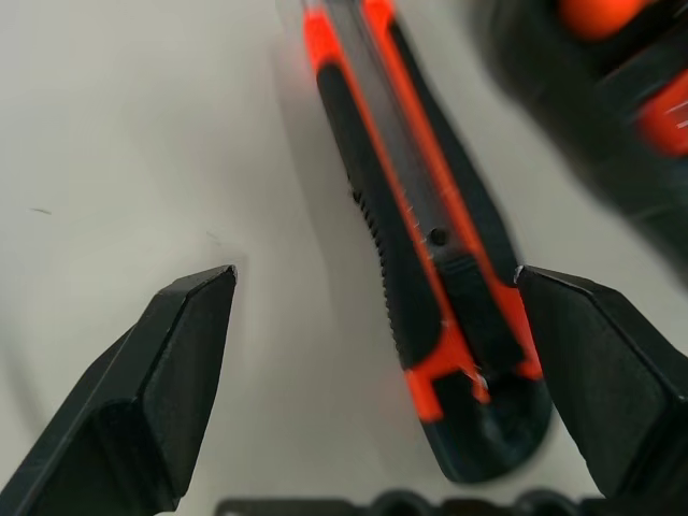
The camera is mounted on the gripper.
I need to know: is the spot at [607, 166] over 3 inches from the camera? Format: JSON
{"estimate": true}
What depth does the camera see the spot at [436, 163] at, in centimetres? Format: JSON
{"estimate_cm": 10.9}
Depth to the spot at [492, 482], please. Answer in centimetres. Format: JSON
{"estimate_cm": 9.9}
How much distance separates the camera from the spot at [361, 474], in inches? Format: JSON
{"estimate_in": 4.1}
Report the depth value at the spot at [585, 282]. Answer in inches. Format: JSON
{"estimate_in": 3.2}
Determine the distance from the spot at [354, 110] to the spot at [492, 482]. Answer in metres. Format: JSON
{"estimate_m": 0.100}
